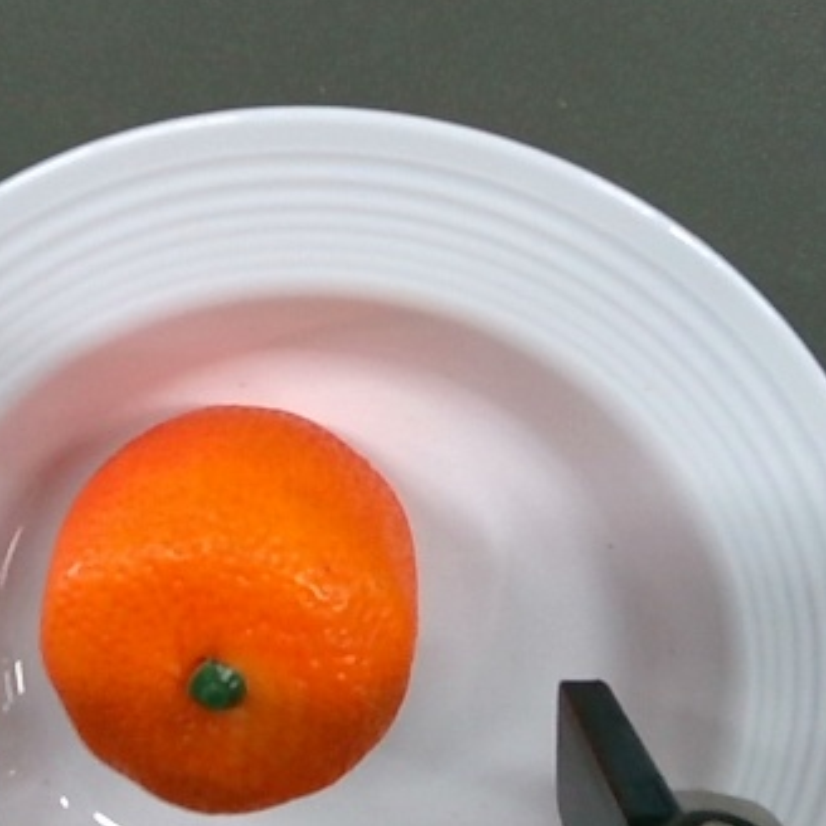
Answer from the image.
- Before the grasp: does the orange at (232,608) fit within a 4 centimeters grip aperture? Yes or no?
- No.
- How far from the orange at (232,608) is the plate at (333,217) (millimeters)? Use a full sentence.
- The straight-line distance between the plate at (333,217) and the orange at (232,608) is 67 millimeters.
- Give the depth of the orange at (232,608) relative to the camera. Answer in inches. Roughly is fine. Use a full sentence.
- From the lens, the orange at (232,608) is about 6 inches away.
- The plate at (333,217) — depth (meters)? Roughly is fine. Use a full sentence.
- Looking through the camera, the plate at (333,217) is about 0.17 meters away.
